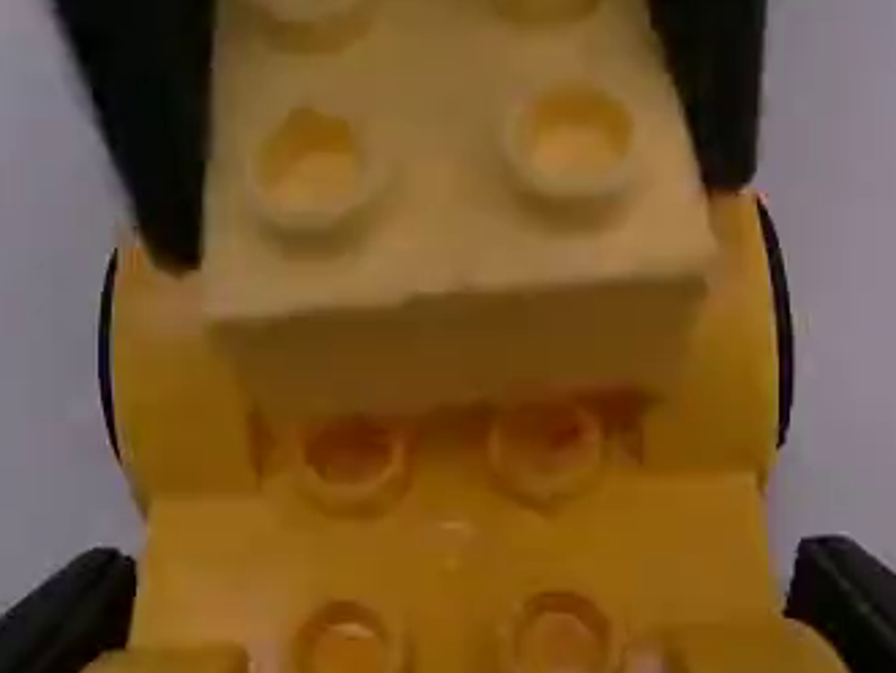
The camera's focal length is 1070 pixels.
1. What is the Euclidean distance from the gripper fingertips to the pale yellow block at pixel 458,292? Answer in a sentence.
From the fingertips, the distance to the pale yellow block at pixel 458,292 comes to 4.1 centimeters.
